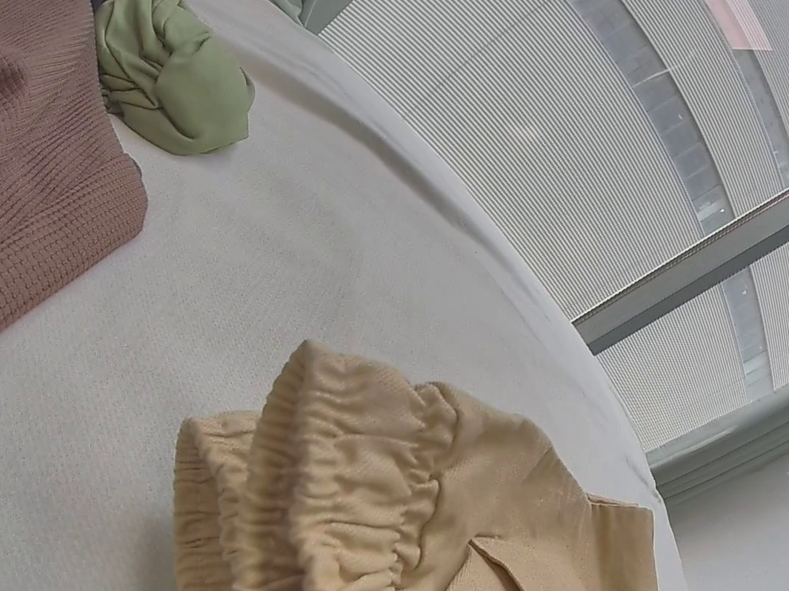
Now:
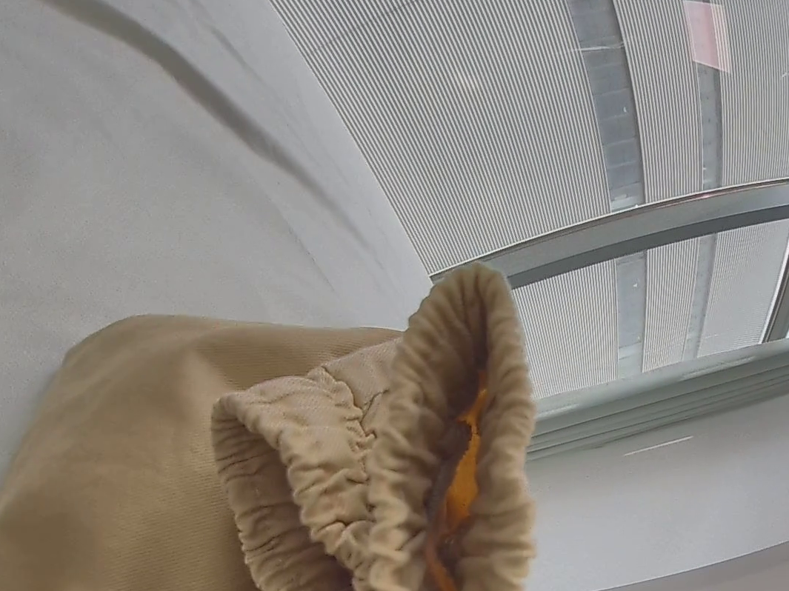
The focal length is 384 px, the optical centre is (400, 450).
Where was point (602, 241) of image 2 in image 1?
[717, 259]
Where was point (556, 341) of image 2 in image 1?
[696, 369]
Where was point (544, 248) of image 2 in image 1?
[665, 279]
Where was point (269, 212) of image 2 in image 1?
[479, 285]
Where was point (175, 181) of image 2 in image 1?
[425, 258]
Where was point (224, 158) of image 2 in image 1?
[437, 239]
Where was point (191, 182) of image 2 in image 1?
[433, 259]
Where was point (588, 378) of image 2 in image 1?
[733, 399]
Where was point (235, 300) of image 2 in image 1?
[500, 360]
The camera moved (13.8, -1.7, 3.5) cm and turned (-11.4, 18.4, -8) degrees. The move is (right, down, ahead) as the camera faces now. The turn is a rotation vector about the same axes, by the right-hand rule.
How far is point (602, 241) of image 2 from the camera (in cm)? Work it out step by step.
Match in image 1: (717, 259)
Lens distortion: too large to triangulate
Depth: about 112.2 cm
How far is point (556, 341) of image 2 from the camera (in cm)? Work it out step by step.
Match in image 1: (696, 369)
Lens distortion: too large to triangulate
Depth: about 149.6 cm
